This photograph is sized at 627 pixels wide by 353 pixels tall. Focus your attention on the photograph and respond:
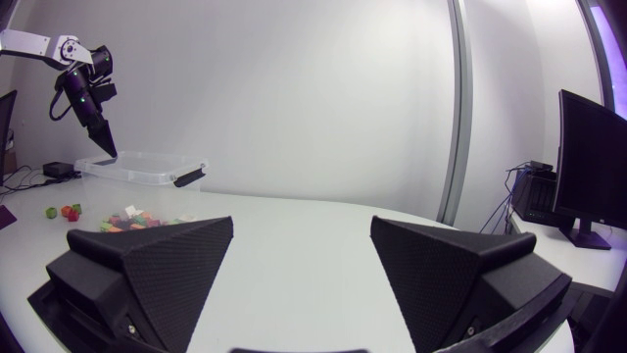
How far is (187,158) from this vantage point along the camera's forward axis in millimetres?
450

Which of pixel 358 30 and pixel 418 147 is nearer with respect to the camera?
pixel 358 30

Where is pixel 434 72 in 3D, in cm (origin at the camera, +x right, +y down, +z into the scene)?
(55.8, -40.0, 78.1)

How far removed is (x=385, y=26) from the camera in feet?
2.408

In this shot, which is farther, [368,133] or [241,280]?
[368,133]

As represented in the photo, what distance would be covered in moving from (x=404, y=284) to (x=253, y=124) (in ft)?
2.479

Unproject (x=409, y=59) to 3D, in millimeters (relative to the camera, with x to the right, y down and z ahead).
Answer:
(431, -433, 765)

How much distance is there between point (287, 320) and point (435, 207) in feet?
2.934

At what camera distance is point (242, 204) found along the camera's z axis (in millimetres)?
701

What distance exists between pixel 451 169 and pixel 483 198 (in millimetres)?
583

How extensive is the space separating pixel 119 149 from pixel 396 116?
1.181 metres

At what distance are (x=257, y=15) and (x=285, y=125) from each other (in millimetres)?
448

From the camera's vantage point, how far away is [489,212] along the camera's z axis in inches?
36.73

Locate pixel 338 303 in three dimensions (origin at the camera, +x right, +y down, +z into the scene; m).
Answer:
(0.053, 0.214, 0.296)

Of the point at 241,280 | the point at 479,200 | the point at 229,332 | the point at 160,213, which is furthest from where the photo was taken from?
the point at 479,200

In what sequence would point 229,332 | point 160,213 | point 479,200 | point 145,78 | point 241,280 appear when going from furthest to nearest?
point 479,200 > point 145,78 > point 241,280 > point 160,213 > point 229,332

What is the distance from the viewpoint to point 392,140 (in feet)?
2.685

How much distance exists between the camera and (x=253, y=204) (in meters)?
0.709

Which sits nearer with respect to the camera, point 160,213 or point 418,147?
point 160,213

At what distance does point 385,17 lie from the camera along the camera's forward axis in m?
0.725

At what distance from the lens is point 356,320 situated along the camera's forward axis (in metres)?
0.258

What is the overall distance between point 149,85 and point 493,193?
1768 mm

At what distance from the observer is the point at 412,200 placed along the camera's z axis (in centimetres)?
87.2
